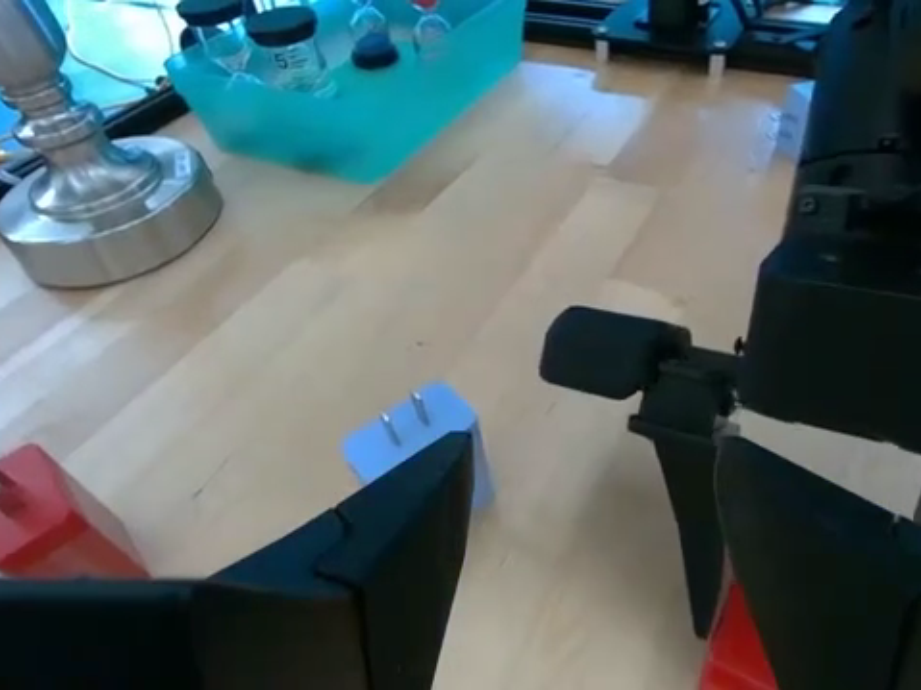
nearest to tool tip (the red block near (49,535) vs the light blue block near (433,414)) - the light blue block
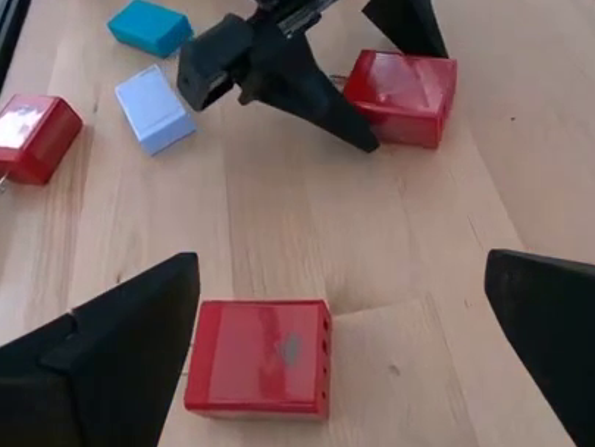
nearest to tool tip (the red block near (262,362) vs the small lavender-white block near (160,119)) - the red block
